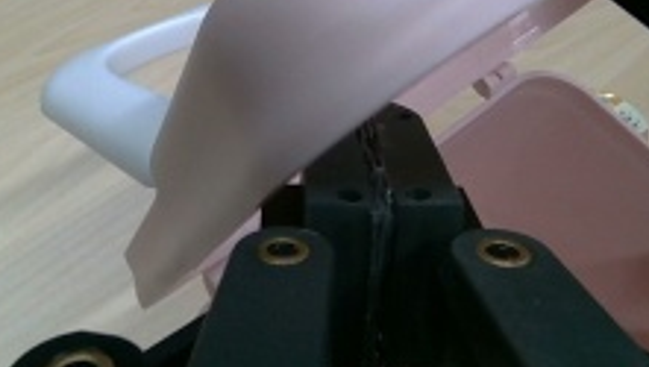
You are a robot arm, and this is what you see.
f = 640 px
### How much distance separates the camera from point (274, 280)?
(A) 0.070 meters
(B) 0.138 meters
A

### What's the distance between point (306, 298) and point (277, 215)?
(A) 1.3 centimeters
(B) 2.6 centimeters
B

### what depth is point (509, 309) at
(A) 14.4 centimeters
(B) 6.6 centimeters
B

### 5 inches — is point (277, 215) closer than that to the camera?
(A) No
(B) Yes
B

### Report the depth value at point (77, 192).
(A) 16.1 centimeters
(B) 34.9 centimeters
B

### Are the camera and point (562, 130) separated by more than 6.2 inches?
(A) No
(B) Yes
B

